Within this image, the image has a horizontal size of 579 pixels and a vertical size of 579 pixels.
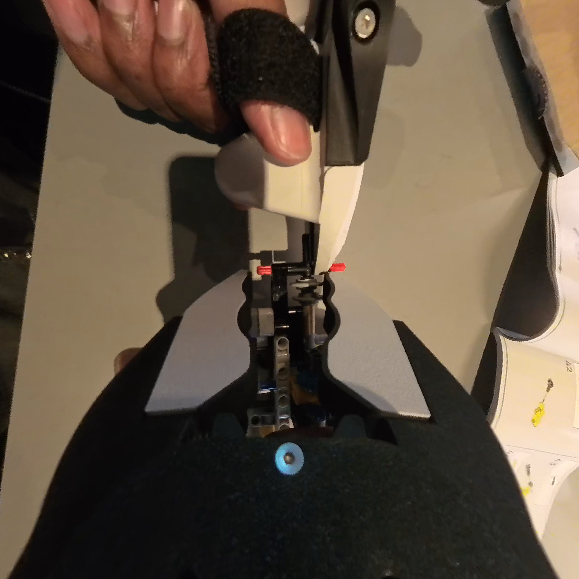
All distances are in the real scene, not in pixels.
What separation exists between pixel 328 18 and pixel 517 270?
9.21 inches

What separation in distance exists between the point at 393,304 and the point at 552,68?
228 mm

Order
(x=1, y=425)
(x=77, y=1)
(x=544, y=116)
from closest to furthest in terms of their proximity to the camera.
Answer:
(x=77, y=1), (x=1, y=425), (x=544, y=116)

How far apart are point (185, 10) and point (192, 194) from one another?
85mm

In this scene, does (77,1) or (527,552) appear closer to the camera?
(527,552)

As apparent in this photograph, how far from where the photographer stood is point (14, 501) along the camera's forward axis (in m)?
0.147

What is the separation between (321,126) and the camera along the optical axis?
89mm

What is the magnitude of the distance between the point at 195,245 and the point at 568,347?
0.925 feet

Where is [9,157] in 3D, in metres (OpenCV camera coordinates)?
(-0.158, -0.074, 0.137)

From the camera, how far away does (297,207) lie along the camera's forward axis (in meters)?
0.104

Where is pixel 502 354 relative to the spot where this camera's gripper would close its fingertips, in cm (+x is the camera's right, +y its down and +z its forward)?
(17.0, 6.1, 5.0)

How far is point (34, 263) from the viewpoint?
14.0 cm

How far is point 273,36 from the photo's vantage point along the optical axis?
7.2cm

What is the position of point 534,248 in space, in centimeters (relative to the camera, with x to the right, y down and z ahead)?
(20.9, -3.5, 20.8)

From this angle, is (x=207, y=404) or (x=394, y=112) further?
(x=394, y=112)

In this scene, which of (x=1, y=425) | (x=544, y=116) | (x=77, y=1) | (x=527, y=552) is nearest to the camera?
(x=527, y=552)

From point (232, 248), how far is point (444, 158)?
174 millimetres

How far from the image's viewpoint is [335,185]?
0.315 ft

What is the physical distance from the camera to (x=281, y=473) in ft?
0.158

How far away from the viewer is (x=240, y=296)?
10.4 centimetres

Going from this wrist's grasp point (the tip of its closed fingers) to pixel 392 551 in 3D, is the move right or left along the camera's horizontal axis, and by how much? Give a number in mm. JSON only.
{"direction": "right", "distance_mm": 17}

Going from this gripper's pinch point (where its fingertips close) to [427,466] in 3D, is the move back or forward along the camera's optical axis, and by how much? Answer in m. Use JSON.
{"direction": "back", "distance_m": 0.094}

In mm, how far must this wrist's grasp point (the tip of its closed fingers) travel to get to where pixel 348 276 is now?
55

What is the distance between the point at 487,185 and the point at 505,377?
0.503ft

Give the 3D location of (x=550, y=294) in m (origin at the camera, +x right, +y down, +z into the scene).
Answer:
(0.230, 0.004, 0.214)

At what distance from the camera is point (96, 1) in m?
0.084

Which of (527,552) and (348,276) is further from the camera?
(348,276)
